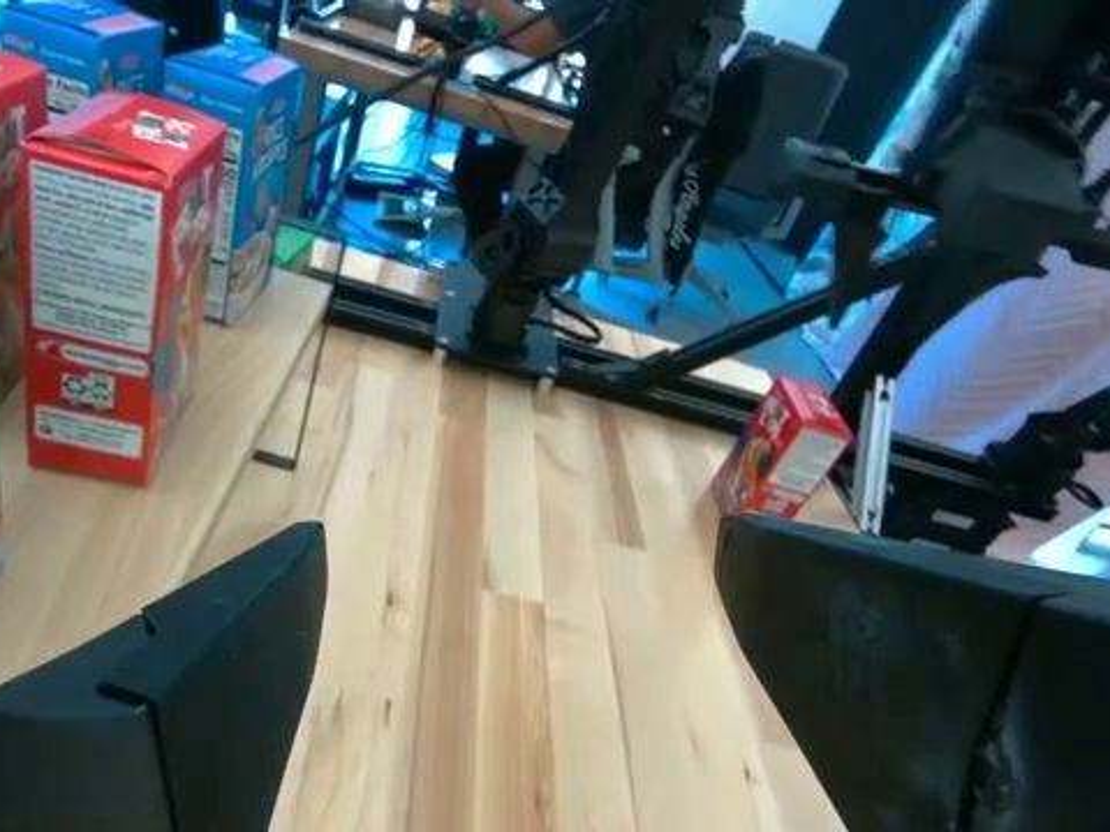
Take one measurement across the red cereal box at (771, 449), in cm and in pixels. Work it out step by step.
Real size ≈ 7.3 cm
Edges: (744, 432), (820, 481)
Size in pixels = √((820 - 744)² + (481 - 432)²) = 90 px
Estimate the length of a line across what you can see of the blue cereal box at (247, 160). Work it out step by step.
Real size ≈ 12.2 cm
Edges: (226, 45), (270, 279)
Size in pixels = √((270 - 226)² + (279 - 45)²) = 238 px
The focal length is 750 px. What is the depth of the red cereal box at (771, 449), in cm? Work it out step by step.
Distance from the camera = focal length · real size / size in pixels = 750 · 7.3 / 90 = 60.8 cm
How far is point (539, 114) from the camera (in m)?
1.899
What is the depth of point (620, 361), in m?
0.783
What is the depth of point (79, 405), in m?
0.257
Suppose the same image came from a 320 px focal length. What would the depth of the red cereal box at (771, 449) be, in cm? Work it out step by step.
Distance from the camera = focal length · real size / size in pixels = 320 · 7.3 / 90 = 26.0 cm
